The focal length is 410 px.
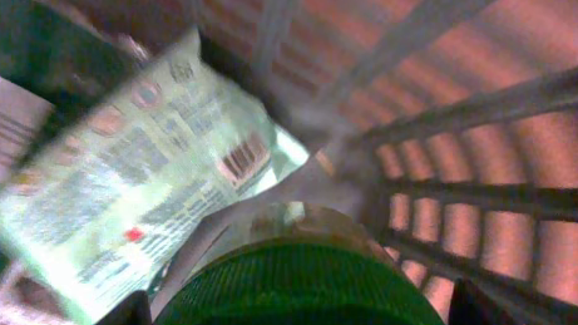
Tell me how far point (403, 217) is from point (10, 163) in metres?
0.183

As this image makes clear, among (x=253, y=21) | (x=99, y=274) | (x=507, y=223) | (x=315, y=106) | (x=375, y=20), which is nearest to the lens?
(x=375, y=20)

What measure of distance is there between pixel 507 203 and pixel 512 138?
0.92 inches

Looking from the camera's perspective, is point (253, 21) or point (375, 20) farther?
point (253, 21)

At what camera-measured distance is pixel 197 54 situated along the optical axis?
18.6 centimetres

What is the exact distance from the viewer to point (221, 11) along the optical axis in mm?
153

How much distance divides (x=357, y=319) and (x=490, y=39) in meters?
0.068

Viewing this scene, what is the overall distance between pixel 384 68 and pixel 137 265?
0.422 feet

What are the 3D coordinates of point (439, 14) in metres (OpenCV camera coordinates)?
(0.034, -0.033, 0.090)

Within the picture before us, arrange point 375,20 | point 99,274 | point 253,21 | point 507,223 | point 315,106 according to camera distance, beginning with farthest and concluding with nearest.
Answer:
point 315,106, point 99,274, point 253,21, point 507,223, point 375,20

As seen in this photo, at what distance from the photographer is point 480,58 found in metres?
0.097

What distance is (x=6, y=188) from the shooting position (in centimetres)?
15.7

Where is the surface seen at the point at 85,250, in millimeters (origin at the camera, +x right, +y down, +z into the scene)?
(-82, 36, 164)

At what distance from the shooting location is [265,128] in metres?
0.194

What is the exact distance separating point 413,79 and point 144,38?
0.133 m

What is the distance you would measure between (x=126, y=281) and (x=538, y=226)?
0.157 meters

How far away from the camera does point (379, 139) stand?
18.7 centimetres

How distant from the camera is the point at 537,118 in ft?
0.335

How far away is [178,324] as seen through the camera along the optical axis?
2.42 inches

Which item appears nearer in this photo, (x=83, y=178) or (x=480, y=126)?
(x=480, y=126)

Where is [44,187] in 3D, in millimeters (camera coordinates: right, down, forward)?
(-96, 10, 160)

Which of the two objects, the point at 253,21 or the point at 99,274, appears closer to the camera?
the point at 253,21

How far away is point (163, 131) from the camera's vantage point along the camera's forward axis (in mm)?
173
